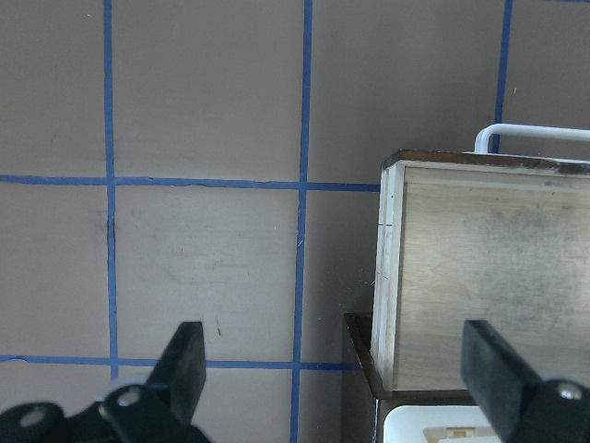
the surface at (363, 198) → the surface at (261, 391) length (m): 0.286
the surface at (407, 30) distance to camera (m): 0.521
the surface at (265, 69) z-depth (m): 0.523
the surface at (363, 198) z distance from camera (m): 0.543
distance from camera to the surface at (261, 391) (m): 0.569
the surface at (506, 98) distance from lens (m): 0.532
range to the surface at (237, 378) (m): 0.566
